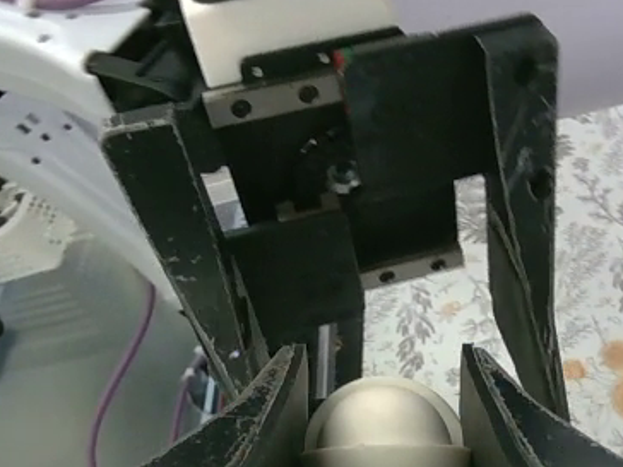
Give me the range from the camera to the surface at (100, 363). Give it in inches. 30.0 inches
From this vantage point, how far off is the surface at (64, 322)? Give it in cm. 83.2 centimetres
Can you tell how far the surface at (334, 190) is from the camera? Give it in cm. 23.0 centimetres
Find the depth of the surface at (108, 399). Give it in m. 0.713 metres
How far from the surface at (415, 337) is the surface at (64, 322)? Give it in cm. 44.4 centimetres
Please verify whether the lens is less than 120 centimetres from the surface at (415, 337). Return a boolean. true
